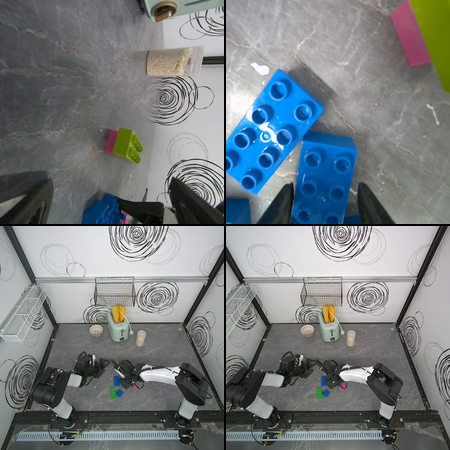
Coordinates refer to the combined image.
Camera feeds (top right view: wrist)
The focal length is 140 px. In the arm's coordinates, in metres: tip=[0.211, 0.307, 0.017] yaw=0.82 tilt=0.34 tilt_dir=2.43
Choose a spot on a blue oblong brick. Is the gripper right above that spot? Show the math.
Blue oblong brick: pixel (326, 169)
Going straight down, the gripper lands at: (327, 191)
Error right in the picture ~ -0.001 m
Error up in the picture ~ 0.020 m
Picture right, in the arm's axes = (cos(yaw), sin(yaw)) = (cos(0.82), sin(0.82)) = (0.682, 0.731)
Picture up, in the arm's axes = (-sin(yaw), cos(yaw)) = (-0.731, 0.682)
Move = error right * picture right + error up * picture up = -0.001 * (0.682, 0.731) + 0.020 * (-0.731, 0.682) = (-0.015, 0.013) m
Goal = tip + move = (0.211, 0.307) + (-0.015, 0.013) = (0.196, 0.320) m
Length of the move = sqrt((-0.015)**2 + 0.013**2) = 0.01985 m
Lined up (within 0.02 m)? 0.01985 < 0.02, so yes
